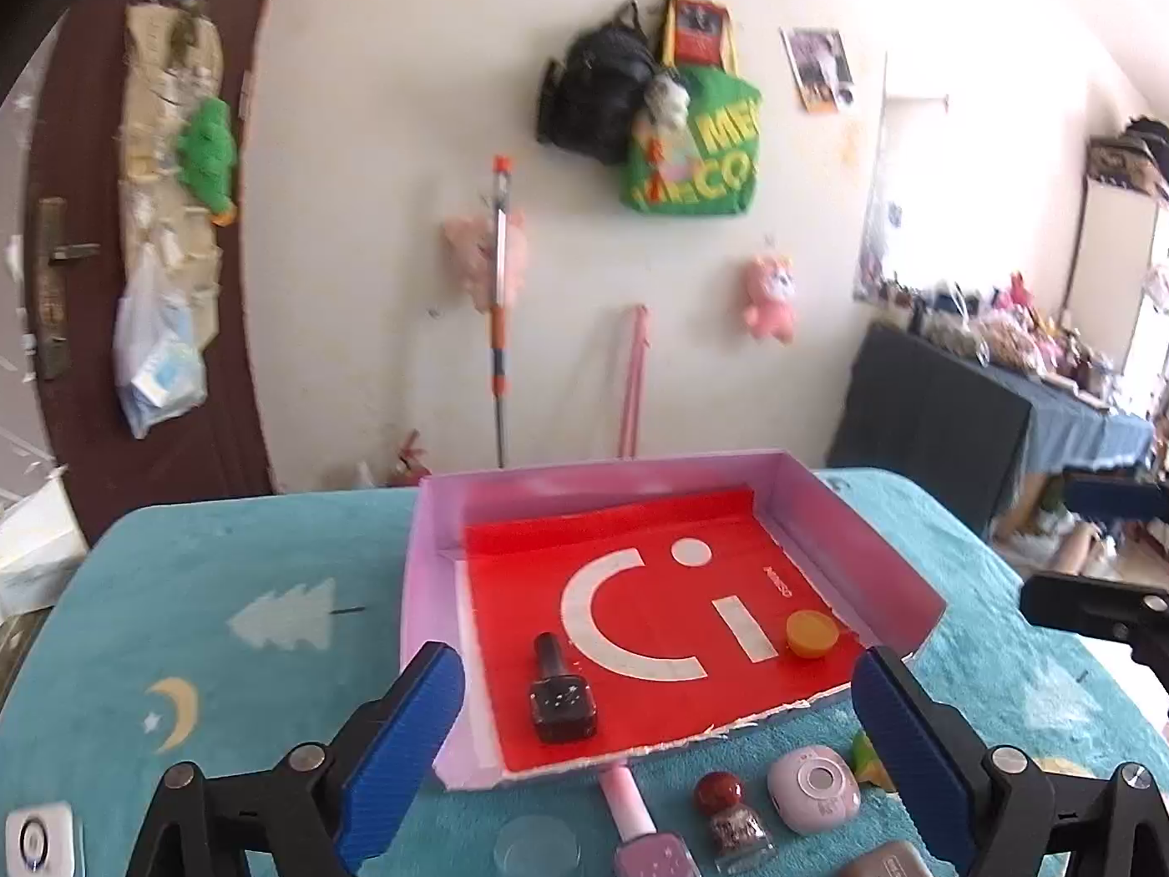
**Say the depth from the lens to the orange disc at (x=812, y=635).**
Around 32.6 cm.

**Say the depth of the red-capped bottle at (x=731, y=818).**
Around 20.8 cm.

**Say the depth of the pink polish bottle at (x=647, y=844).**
Around 19.8 cm.

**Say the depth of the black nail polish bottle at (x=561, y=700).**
Around 25.9 cm.

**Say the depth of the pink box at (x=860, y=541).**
Around 36.7 cm.

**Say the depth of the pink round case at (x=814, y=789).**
Around 22.3 cm.

